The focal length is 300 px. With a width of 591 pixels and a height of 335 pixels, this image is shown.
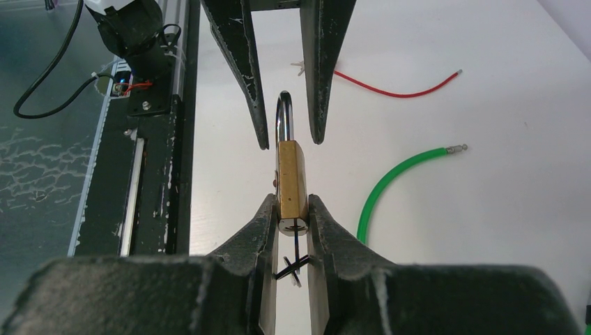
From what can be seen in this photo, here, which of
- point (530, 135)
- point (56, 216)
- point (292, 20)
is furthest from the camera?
point (292, 20)

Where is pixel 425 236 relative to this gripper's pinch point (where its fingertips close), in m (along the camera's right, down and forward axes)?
(0.167, 0.072, 0.239)

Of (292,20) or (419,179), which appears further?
(292,20)

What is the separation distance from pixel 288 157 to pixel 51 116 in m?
0.567

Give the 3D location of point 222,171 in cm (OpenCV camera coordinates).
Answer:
(-11.2, 0.5, 44.6)

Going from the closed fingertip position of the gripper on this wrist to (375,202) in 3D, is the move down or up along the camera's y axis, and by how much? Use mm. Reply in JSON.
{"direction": "down", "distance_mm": 30}

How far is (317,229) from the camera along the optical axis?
0.098 m

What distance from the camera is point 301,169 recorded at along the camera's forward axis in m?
0.120

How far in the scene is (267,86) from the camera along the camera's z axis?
52.7 centimetres

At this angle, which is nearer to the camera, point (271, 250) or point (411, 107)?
point (271, 250)

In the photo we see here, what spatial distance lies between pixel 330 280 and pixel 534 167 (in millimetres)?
506

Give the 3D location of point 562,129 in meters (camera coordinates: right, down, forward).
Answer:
(0.411, -0.059, 0.462)

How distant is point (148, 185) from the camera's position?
436mm

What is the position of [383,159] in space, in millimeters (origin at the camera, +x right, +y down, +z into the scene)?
(127, -12, 447)

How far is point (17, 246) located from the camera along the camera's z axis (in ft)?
1.296

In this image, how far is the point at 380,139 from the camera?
1.524ft

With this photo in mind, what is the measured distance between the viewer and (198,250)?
39.0 cm

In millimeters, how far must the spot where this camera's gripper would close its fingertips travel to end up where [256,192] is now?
284

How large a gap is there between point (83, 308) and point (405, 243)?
39.8 centimetres

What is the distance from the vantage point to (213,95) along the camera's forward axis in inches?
20.44

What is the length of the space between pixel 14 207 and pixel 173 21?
0.430 m

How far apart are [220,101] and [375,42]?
31.5cm

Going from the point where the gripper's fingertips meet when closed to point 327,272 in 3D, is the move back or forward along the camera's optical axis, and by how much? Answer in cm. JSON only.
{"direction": "back", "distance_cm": 8.7}

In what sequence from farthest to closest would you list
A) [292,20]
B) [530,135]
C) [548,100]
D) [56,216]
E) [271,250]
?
[292,20] → [548,100] → [530,135] → [56,216] → [271,250]

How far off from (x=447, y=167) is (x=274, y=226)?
0.401 meters

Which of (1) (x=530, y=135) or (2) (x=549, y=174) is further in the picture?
(1) (x=530, y=135)

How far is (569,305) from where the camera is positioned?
34.4cm
